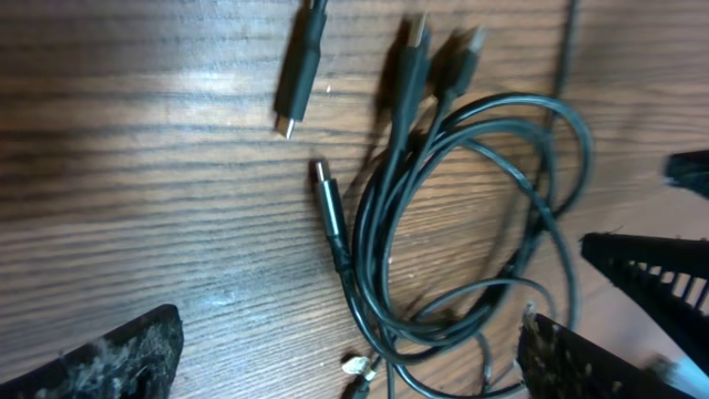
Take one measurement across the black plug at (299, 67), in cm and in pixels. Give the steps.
Real span ≈ 1.2 cm
Endpoints: (284, 63), (316, 72)
Span in pixels = sqrt((316 - 284)^2 + (72 - 63)^2) = 33 px
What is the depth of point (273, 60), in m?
0.119
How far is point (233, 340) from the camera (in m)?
0.150
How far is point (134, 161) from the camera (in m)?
0.110
